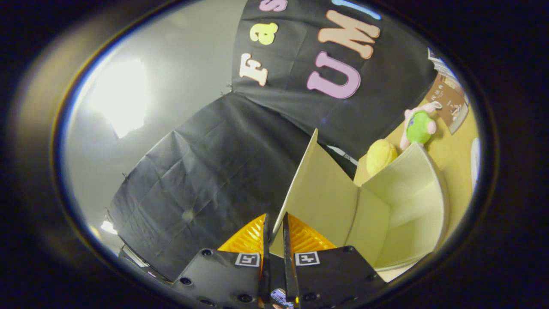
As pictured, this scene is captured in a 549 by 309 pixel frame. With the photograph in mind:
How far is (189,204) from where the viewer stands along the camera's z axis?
1.958 ft

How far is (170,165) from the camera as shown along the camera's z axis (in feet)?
2.24

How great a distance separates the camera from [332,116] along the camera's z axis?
2.779 ft

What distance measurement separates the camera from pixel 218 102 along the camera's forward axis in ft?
3.39

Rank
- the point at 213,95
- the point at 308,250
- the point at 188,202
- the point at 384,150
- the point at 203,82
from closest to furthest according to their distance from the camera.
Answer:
1. the point at 308,250
2. the point at 384,150
3. the point at 188,202
4. the point at 203,82
5. the point at 213,95

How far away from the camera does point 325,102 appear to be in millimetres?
809

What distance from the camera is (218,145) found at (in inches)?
32.21

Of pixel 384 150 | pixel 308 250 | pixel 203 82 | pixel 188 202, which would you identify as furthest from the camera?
pixel 203 82

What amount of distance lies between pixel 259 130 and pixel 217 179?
0.47 m

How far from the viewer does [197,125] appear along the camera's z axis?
869 mm

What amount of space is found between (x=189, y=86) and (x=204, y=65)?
0.25 m

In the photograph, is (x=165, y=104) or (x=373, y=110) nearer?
(x=373, y=110)

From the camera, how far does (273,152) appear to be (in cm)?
86.0

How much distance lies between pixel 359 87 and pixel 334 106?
229 millimetres

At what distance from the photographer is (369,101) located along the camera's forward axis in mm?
625

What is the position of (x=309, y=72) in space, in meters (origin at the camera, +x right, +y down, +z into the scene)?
(0.195, -0.627, 0.702)

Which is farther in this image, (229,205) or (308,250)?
(229,205)

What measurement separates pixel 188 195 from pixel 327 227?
0.71 metres

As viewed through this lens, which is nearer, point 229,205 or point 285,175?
point 229,205

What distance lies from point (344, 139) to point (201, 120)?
1.05 meters

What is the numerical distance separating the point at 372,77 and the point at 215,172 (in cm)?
106.9

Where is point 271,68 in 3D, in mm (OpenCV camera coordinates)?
(-43, -745, 805)

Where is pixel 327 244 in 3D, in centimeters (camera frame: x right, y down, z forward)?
(3.4, 6.8, 7.7)
